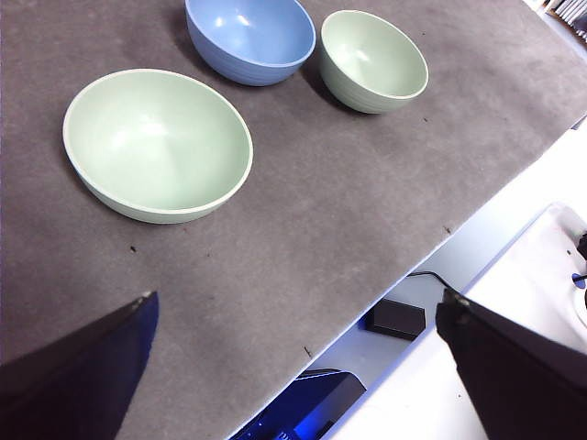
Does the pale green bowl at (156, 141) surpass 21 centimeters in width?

no

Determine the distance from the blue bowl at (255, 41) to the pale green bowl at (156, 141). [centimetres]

Somewhere around 19.8 centimeters.

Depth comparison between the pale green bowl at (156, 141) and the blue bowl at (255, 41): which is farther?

The blue bowl.

